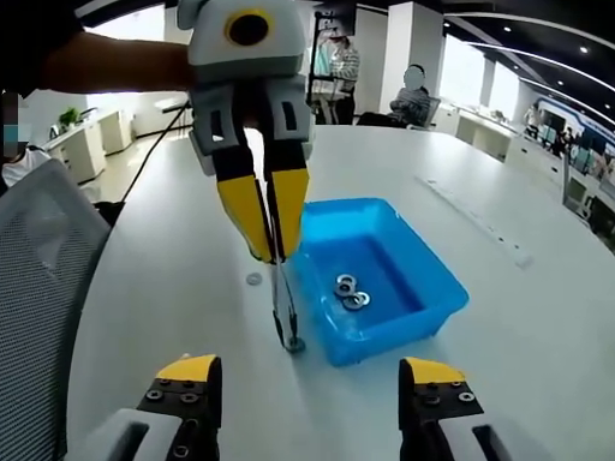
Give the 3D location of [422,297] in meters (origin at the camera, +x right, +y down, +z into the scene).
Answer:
(0.112, 0.064, 0.223)

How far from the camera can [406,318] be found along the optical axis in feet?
0.513

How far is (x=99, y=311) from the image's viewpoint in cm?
19.3

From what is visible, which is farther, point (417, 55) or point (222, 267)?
point (417, 55)

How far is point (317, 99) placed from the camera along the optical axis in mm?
2117

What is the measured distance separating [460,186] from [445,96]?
4573 millimetres

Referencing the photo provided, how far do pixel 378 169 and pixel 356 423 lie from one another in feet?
1.554

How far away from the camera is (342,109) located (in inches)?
94.21

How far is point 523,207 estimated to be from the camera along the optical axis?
17.81 inches

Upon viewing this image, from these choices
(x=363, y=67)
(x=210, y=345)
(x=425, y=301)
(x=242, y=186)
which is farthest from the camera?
(x=363, y=67)

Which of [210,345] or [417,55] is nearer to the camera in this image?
[210,345]

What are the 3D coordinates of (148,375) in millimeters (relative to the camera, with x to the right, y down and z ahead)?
(-132, 116, 153)

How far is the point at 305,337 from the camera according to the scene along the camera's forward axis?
0.200 m

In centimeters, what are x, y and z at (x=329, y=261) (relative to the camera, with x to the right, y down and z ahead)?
(2.4, 3.3, 27.6)

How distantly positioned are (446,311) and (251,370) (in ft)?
0.510

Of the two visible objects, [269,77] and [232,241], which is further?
[232,241]

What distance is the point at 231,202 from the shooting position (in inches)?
4.96

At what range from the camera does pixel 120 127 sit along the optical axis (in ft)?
9.455

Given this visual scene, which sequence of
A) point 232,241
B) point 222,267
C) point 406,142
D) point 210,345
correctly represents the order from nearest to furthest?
point 210,345 → point 222,267 → point 232,241 → point 406,142

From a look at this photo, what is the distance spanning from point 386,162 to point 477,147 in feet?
9.765

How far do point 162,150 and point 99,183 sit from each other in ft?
8.544

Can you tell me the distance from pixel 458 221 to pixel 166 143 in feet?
2.620

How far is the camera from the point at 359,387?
0.534 ft
